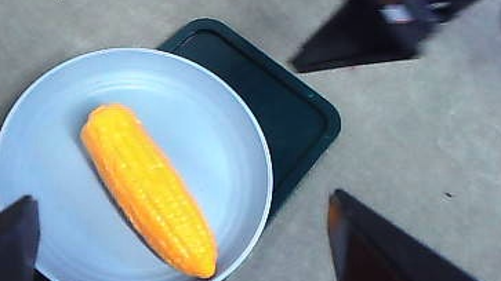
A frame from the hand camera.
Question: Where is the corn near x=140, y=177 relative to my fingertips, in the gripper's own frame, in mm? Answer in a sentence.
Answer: The hand-frame displacement from the fingertips to the corn near x=140, y=177 is 33mm left, 159mm down and 276mm forward.

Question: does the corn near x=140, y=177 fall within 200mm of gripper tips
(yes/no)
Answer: No.

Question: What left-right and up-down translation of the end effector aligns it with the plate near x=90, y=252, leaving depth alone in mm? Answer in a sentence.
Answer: Centering the claw on the plate near x=90, y=252 means moving it 68mm left and 211mm down.

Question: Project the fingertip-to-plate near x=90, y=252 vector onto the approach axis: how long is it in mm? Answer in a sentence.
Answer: Measured along the approach axis, the fingertips are short of the plate near x=90, y=252 by 261mm.

